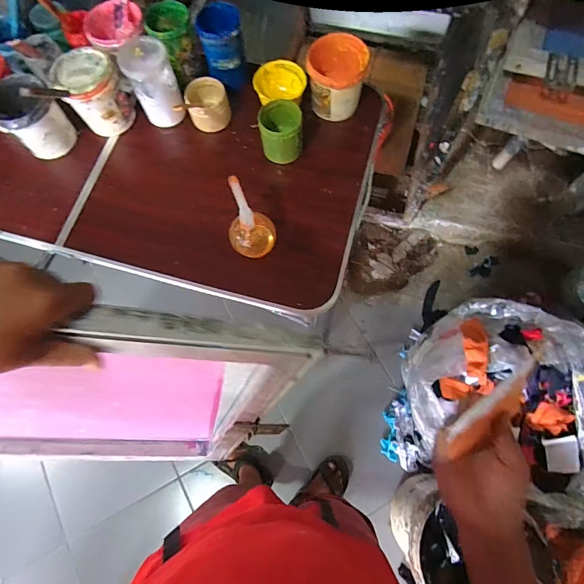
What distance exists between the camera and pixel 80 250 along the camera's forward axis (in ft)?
2.710

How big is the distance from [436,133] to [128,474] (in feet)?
4.957

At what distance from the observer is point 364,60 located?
79.3cm

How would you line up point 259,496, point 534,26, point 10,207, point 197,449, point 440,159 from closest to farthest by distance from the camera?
point 259,496, point 197,449, point 534,26, point 10,207, point 440,159

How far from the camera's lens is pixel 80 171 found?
884 millimetres

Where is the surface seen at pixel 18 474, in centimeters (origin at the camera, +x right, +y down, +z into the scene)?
(-96.7, 64.6, 135.1)

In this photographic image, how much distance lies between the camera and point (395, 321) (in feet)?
4.719

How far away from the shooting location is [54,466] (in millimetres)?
1286

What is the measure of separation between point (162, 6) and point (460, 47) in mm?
845

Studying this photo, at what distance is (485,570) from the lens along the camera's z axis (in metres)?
0.351

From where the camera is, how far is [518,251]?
1435 millimetres

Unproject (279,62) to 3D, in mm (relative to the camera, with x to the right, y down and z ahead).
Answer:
(-28, -510, 850)

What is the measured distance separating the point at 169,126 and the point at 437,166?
730mm

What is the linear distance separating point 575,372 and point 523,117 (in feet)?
2.064

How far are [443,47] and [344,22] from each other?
41.9cm

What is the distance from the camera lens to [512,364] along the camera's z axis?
100.9 cm

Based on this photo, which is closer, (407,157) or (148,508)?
(148,508)

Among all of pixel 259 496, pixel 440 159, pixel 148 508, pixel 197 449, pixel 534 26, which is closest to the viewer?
pixel 259 496

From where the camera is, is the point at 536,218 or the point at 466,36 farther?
the point at 536,218

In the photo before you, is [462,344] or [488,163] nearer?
[462,344]

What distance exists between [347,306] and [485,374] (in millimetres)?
550

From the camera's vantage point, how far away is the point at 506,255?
1.453 meters

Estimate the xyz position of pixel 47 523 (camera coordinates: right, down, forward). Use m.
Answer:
(-0.852, 0.805, 1.330)
